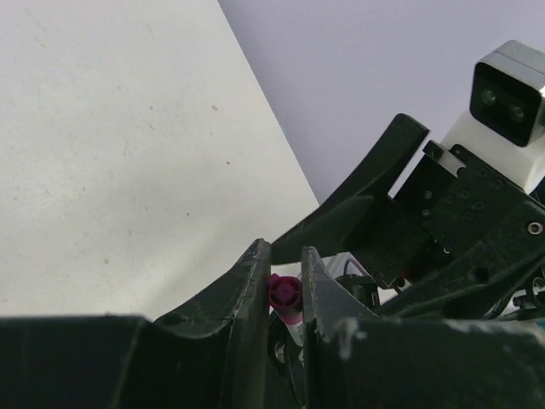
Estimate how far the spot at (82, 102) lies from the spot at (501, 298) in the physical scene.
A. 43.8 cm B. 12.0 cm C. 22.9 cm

A.

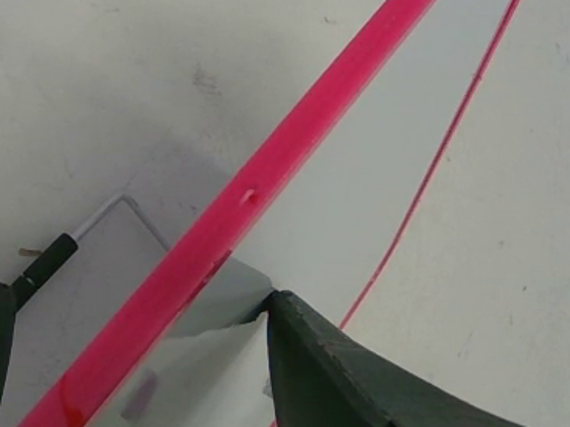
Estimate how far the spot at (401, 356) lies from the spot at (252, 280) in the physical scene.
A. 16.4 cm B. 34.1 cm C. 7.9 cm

B.

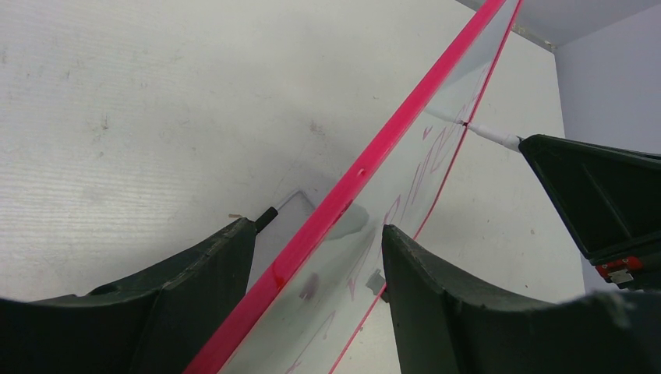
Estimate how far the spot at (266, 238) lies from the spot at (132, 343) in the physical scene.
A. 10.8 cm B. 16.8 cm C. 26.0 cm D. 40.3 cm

C.

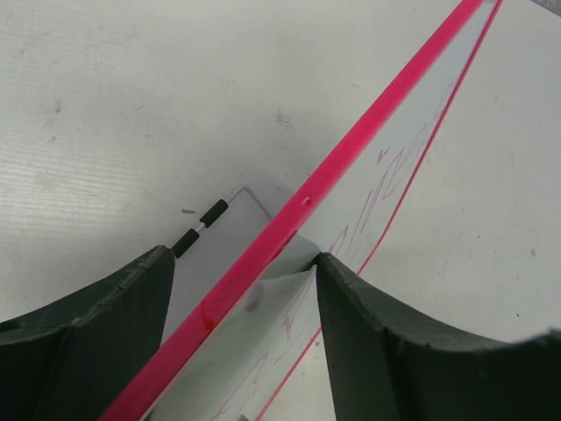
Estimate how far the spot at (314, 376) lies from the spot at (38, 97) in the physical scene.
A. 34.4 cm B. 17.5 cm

A.

